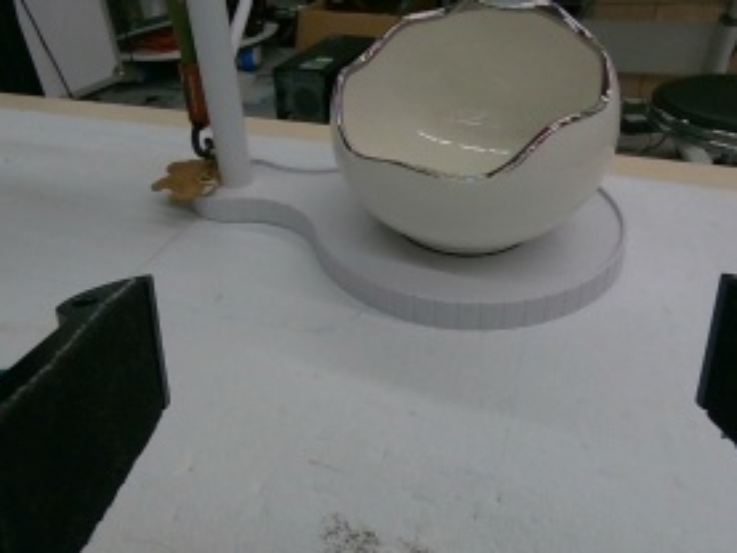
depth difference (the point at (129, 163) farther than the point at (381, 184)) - 17.1 cm
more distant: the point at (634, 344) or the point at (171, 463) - The point at (634, 344)
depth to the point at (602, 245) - 28.8 cm
